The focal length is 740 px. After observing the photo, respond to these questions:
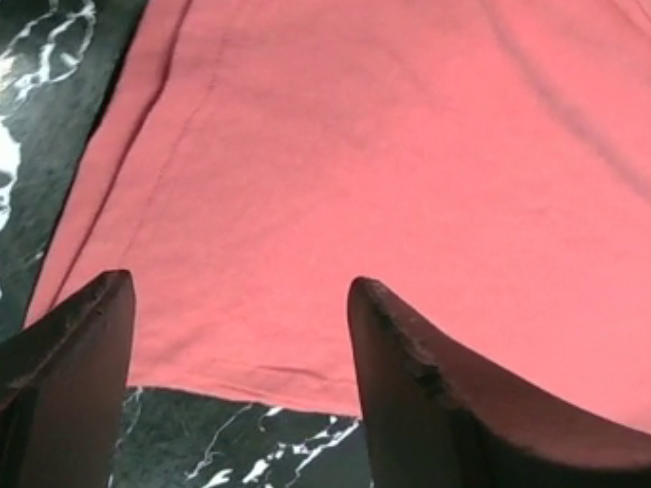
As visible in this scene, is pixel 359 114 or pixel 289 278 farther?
pixel 289 278

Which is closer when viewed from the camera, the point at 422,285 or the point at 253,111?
the point at 253,111

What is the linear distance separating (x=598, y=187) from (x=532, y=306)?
2.61 inches

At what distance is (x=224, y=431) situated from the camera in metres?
0.324

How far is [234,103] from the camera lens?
244 millimetres

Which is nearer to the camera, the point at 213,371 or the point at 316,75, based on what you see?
the point at 316,75

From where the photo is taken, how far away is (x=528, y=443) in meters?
0.073

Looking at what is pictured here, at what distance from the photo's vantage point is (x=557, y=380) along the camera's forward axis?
419 mm

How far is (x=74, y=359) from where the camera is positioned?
97mm

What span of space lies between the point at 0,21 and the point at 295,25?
0.302 ft

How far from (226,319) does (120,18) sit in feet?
0.413

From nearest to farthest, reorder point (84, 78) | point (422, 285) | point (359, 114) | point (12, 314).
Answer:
point (84, 78), point (12, 314), point (359, 114), point (422, 285)

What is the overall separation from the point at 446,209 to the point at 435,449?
0.238 m

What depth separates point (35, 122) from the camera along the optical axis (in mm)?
217

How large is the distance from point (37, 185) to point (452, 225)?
173mm

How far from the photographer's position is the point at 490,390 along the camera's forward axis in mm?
93

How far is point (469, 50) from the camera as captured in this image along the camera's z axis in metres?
0.276

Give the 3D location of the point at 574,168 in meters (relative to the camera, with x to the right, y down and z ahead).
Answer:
(0.108, -0.034, 0.335)

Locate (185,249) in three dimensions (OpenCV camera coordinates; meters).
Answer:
(-0.051, 0.002, 0.264)

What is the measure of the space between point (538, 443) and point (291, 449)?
0.949 feet

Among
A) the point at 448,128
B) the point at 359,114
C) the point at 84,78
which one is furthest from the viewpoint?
the point at 448,128

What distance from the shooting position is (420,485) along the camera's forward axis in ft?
0.295

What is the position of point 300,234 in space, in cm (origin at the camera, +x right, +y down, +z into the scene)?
(-1.0, -0.4, 28.6)
